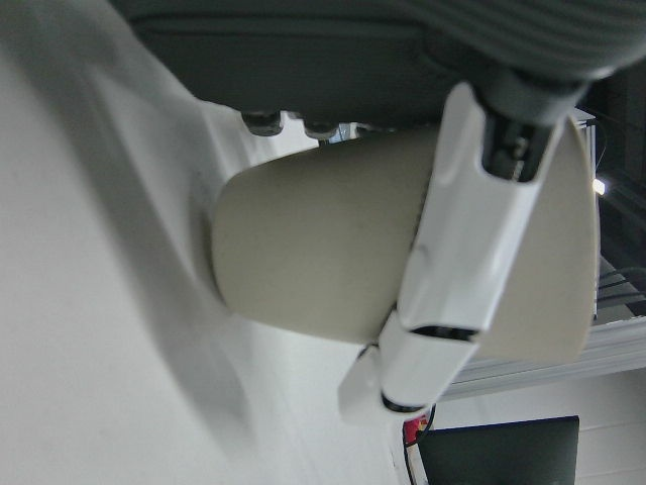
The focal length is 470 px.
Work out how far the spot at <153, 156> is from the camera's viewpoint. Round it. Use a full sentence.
The z-distance from the camera to the spot at <153, 156> is 14 centimetres.
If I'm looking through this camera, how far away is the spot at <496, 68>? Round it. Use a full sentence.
The range from the camera to the spot at <496, 68> is 7 centimetres.
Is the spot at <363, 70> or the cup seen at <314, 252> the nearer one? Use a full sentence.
Looking at the spot at <363, 70> and the cup seen at <314, 252>, what sits nearer the lens is the spot at <363, 70>.
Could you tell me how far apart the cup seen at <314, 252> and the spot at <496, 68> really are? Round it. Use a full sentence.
The actual distance between the cup seen at <314, 252> and the spot at <496, 68> is close to 6 centimetres.
